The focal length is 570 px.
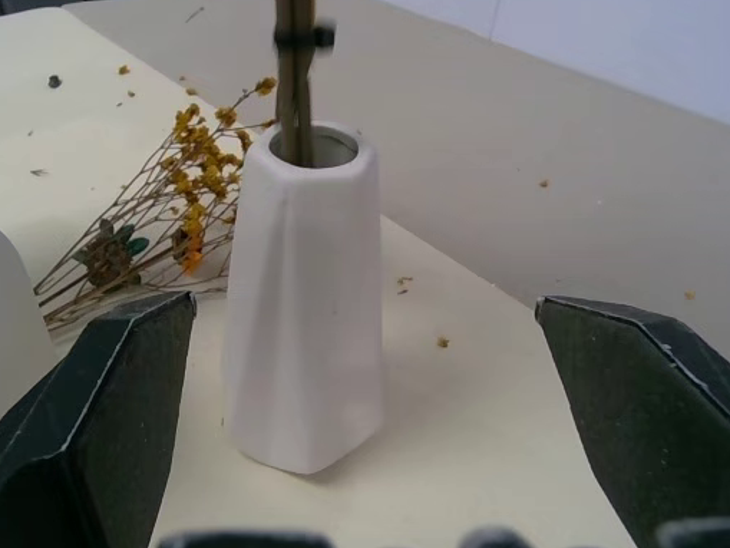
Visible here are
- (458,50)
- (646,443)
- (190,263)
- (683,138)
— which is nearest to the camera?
(646,443)

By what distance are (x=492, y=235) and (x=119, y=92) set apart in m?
0.366

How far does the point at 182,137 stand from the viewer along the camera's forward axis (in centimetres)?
31.6

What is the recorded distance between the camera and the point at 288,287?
7.64 inches

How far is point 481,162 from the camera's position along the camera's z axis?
47.6 centimetres

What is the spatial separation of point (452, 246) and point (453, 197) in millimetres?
59

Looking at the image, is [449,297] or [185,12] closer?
[449,297]

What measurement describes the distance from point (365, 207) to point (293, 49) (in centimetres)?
5.4

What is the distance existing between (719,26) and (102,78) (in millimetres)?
586

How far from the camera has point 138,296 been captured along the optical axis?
31.4 cm

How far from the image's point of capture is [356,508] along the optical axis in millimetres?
244

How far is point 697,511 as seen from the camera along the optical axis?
70 millimetres

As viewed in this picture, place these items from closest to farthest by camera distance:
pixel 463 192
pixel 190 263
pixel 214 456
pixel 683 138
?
pixel 214 456 → pixel 190 263 → pixel 463 192 → pixel 683 138

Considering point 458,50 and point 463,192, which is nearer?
point 463,192

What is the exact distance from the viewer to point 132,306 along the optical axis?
3.48 inches

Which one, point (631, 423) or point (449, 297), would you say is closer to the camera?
point (631, 423)

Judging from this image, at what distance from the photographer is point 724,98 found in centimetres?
56.4

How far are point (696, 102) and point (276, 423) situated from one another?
0.558 meters

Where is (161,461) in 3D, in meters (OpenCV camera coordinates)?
(-0.030, 0.027, 0.083)

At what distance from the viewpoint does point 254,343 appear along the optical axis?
0.696ft

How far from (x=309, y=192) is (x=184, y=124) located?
0.163m

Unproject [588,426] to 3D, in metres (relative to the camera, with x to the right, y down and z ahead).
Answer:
(0.035, 0.024, 0.092)

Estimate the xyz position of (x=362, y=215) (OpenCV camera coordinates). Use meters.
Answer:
(-0.001, -0.019, 0.187)
